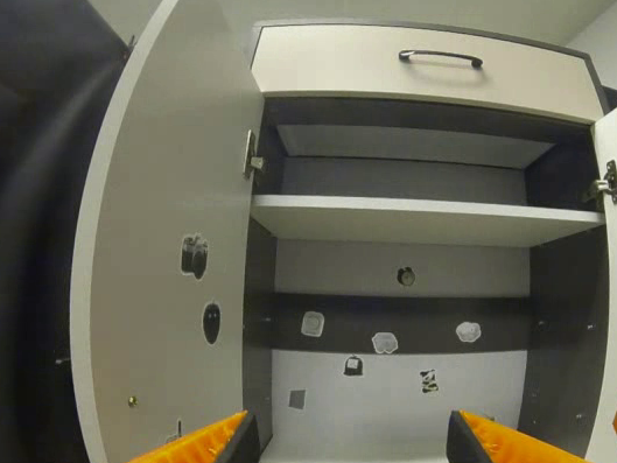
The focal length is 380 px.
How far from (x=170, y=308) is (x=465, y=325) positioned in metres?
0.628

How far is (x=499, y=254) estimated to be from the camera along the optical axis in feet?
2.320

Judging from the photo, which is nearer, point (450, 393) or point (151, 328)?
point (151, 328)

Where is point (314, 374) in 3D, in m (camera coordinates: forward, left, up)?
(0.719, -0.006, -0.336)

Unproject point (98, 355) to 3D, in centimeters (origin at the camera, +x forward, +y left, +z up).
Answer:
(17.0, 11.6, -7.3)

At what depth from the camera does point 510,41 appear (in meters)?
0.448

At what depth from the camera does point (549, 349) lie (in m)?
0.535

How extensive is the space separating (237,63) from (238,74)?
14 mm

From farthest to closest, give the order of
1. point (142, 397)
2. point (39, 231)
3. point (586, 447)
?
point (39, 231) > point (586, 447) > point (142, 397)

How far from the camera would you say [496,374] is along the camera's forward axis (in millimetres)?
668

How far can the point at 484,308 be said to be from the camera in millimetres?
695

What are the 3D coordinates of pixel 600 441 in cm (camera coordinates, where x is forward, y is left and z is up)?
(29.0, -36.1, -30.2)

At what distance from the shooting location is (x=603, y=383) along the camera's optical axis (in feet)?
1.071

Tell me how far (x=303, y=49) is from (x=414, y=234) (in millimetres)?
381

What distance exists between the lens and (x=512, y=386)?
2.157ft

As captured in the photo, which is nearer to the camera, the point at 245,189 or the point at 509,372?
the point at 245,189

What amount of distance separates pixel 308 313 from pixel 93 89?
2.540ft

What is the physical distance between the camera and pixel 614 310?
1.113 feet

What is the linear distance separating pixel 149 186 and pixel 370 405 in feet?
2.240

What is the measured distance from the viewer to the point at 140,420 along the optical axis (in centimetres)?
19.8

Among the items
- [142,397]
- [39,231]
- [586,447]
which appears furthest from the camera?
[39,231]

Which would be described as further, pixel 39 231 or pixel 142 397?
pixel 39 231

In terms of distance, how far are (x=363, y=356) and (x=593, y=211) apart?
530 millimetres
